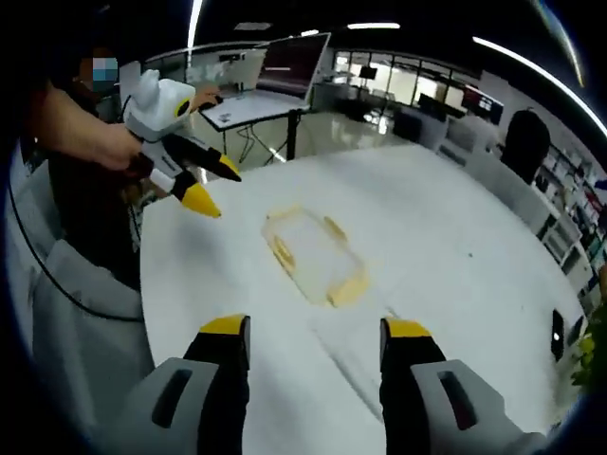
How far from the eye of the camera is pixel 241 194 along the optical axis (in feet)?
1.349

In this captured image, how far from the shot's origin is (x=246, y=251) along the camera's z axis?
30.6 cm

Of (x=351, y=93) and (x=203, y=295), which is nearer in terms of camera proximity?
(x=203, y=295)

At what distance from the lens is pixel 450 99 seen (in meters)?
3.233

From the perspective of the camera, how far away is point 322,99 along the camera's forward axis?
4171 millimetres

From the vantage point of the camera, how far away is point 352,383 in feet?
0.593

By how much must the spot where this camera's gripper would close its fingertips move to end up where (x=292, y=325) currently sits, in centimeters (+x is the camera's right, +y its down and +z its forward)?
(-3.5, 6.3, 10.3)

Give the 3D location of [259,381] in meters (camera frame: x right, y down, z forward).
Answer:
(-0.058, 0.170, 0.174)

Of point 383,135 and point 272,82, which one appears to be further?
point 383,135

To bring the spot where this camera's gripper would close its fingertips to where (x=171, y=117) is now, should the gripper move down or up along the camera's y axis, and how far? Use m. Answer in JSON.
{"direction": "up", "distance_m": 0.184}

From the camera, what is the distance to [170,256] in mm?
278

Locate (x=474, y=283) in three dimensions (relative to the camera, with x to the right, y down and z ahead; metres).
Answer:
(0.323, 0.106, 0.290)

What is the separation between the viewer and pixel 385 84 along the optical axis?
3874 millimetres

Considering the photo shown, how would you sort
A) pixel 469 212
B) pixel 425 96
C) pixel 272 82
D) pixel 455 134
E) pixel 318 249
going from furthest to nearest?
pixel 425 96 > pixel 455 134 > pixel 272 82 > pixel 469 212 > pixel 318 249

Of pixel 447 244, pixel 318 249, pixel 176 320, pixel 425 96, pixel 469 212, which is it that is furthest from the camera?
pixel 425 96

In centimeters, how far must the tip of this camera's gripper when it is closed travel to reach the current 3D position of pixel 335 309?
13.5

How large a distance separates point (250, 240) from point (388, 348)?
0.939ft

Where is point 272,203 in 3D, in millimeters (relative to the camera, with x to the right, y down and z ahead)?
(-78, -55, 399)

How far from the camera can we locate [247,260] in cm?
29.4

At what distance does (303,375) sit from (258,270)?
161 mm

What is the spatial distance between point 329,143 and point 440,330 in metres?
2.969

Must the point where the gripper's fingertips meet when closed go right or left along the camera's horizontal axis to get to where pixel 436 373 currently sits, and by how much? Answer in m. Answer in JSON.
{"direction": "right", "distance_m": 0.033}

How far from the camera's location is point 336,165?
21.76 inches

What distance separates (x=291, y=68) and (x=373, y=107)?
4.796m

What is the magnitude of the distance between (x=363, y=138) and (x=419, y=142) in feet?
5.411

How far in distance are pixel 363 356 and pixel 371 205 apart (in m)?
0.313

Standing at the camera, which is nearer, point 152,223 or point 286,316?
point 286,316
